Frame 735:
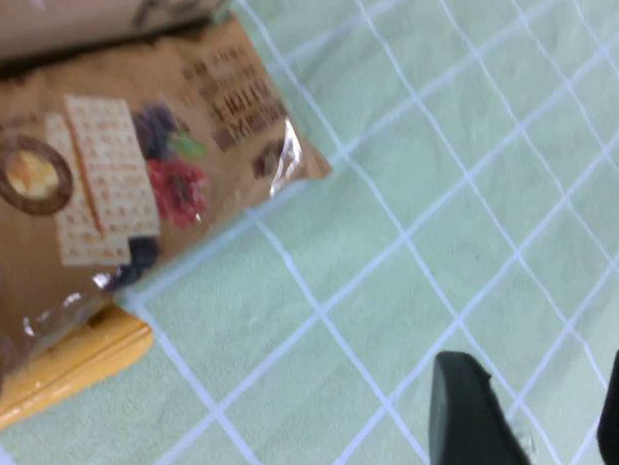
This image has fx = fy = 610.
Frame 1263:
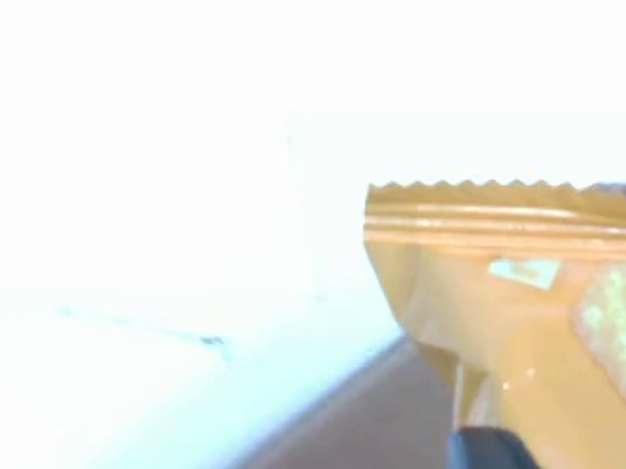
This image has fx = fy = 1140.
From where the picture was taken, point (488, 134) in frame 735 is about 29.6cm away.
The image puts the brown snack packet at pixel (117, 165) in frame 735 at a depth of 15.4cm.
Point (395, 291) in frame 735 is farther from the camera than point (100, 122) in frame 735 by 8.4cm.
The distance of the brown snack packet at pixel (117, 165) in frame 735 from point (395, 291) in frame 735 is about 12.5cm.
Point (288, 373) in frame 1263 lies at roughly 34.2cm from the camera.
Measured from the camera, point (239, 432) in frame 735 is 19.1cm away.
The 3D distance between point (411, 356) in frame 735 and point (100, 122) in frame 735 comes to 14.4cm.
